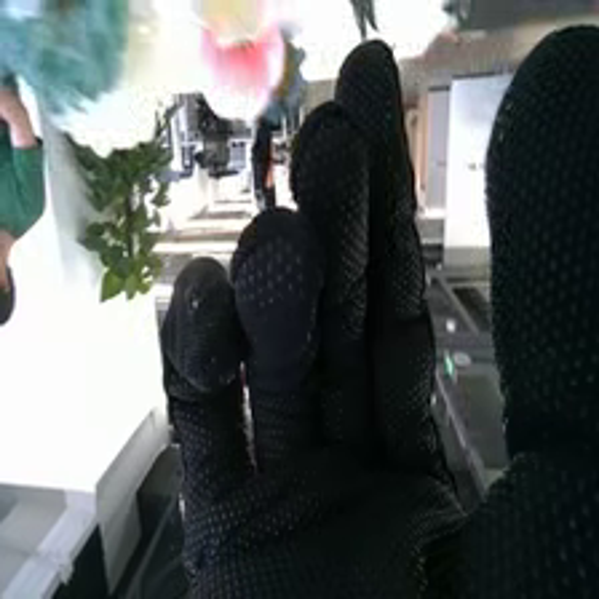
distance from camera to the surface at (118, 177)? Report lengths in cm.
252.1 centimeters.
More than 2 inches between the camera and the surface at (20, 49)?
Yes.
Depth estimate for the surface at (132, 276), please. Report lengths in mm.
2756 millimeters.
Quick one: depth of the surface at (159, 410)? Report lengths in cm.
352.5 centimeters.
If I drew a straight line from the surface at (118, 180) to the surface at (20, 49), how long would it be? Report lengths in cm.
284.8 centimeters.
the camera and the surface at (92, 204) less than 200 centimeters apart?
No.
